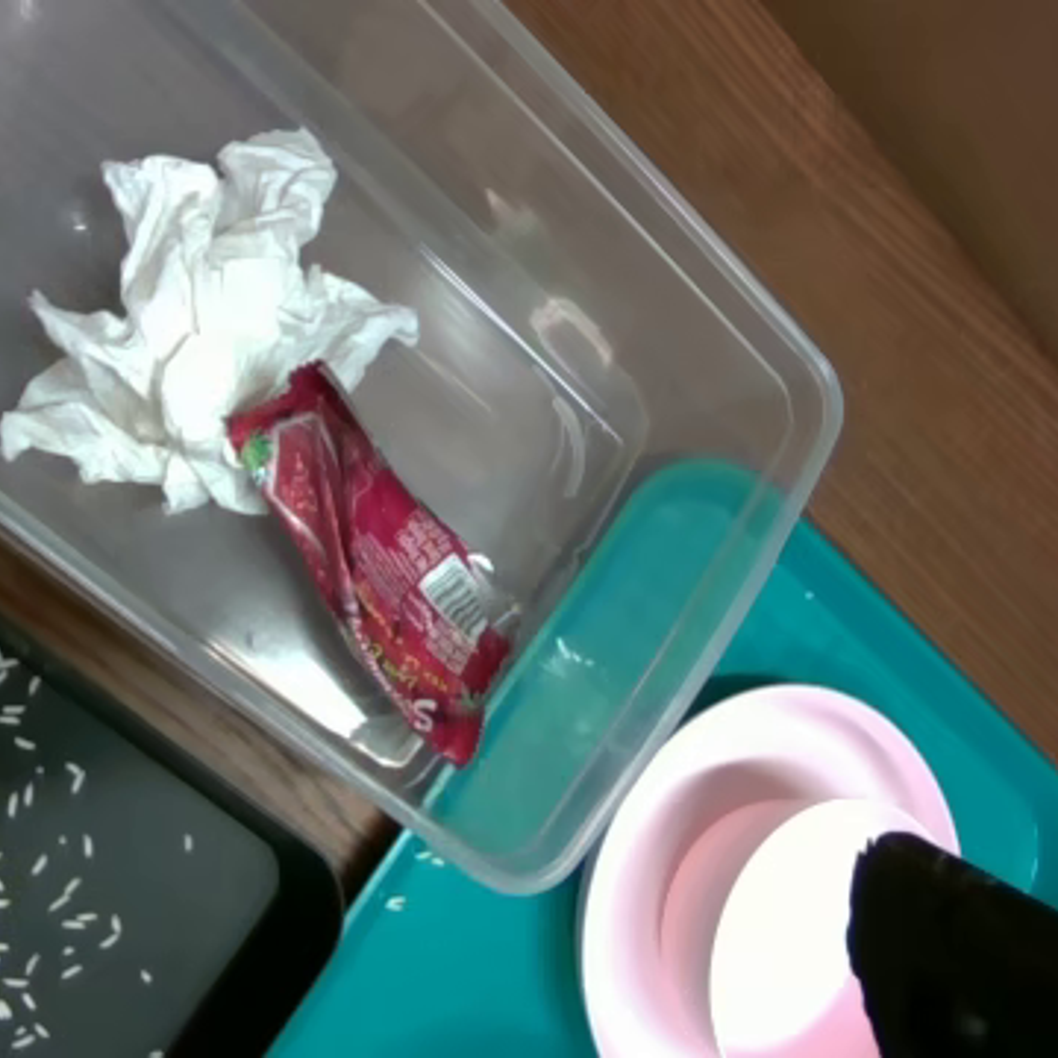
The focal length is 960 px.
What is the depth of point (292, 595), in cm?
32.8
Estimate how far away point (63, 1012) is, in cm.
29.7
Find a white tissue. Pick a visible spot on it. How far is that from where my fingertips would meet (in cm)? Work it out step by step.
Where the fingertips would meet: at (391, 870), depth ≈ 9.5 cm
White tissue: at (177, 324), depth ≈ 27.2 cm
Ahead = object depth - fingertip depth = 27.2 - 9.5 = 17.7 cm
Right of the fingertips ≈ -6.2 cm
Down from the fingertips ≈ -9.3 cm
Distance = sqrt(ahead^2 + right^2 + down^2) = sqrt(17.7^2 + (-6.2)^2 + (-9.3)^2) = 20.9 cm
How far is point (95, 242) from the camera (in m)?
0.313
